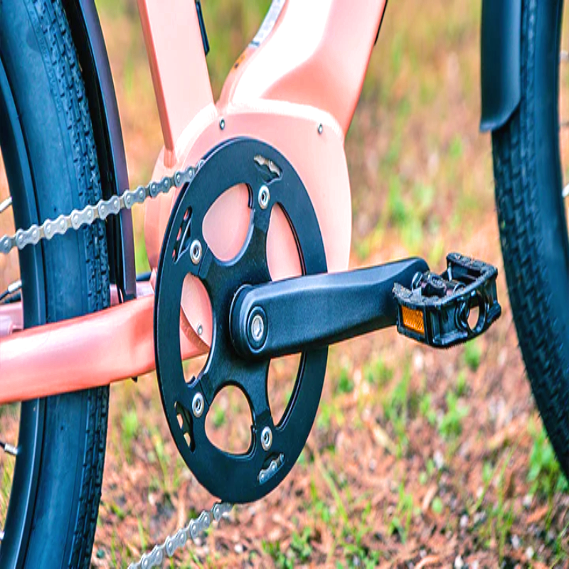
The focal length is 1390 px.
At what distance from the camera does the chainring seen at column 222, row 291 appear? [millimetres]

In camera coordinates, the chainring seen at column 222, row 291 has a depth of 700 millimetres.

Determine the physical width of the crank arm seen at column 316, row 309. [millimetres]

A grasp on the crank arm seen at column 316, row 309 requires a jaw opening of about 37 millimetres.

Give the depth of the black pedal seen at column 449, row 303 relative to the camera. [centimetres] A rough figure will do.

The estimated depth of the black pedal seen at column 449, row 303 from the camera is 72 centimetres.

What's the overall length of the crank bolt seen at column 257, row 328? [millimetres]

The longest visible dimension of the crank bolt seen at column 257, row 328 is 22 millimetres.

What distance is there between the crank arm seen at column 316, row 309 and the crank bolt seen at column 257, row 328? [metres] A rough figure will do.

Measured in 3D, the distance from the crank arm seen at column 316, row 309 to the crank bolt seen at column 257, row 328 is 0.04 metres.

